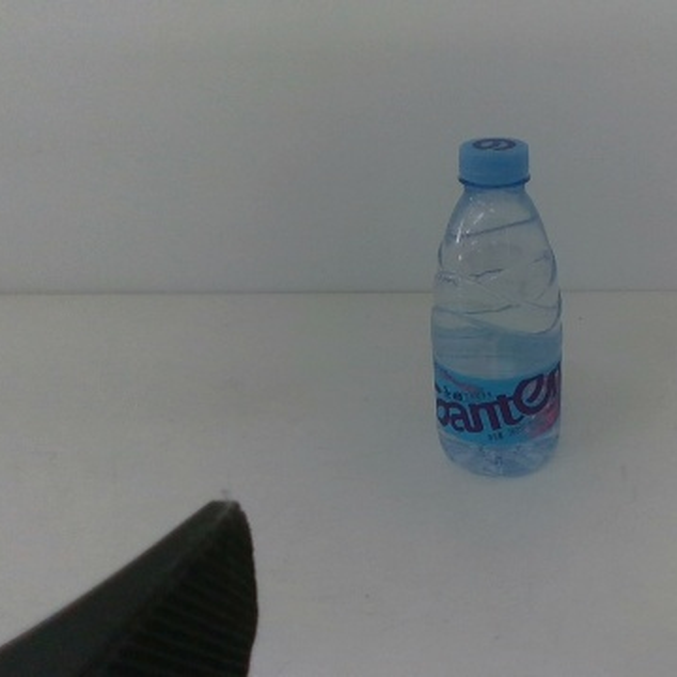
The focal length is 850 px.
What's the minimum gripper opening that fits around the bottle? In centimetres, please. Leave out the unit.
6.3
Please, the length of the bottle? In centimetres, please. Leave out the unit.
16.7
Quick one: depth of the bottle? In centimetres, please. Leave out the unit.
40.1
